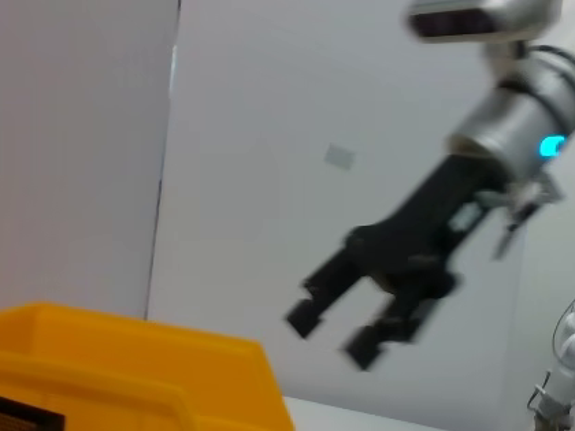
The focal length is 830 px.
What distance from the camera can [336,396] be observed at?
903 mm

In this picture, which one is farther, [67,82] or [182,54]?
[182,54]

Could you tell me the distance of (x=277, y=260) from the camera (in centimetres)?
91.1

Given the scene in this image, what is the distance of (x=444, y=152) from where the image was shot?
86.5 cm

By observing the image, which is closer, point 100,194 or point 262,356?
point 262,356

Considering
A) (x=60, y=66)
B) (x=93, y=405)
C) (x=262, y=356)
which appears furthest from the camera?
(x=60, y=66)

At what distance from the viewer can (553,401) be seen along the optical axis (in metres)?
1.981

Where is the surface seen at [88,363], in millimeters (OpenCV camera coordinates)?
(-148, 110, 626)

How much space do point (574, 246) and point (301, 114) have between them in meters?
1.854

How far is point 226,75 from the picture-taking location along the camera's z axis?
913 mm

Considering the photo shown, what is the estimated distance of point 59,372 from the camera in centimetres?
49.1

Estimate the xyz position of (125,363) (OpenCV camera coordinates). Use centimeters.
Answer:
(-11.9, 10.9, 61.9)

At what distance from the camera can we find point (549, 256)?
2544 millimetres

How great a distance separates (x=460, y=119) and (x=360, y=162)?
11.2 cm

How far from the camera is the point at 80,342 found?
0.629 metres

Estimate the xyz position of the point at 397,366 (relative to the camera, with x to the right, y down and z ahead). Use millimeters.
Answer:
(118, 162, 887)

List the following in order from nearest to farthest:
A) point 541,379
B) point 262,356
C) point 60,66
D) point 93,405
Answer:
point 93,405
point 262,356
point 60,66
point 541,379

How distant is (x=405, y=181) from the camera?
87.6 centimetres

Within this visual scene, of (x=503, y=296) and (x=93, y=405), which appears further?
(x=503, y=296)

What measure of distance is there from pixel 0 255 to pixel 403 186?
40.6cm

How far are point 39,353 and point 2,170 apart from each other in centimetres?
14.9

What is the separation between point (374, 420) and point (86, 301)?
30.9 cm

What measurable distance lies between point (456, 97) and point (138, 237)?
36.7cm
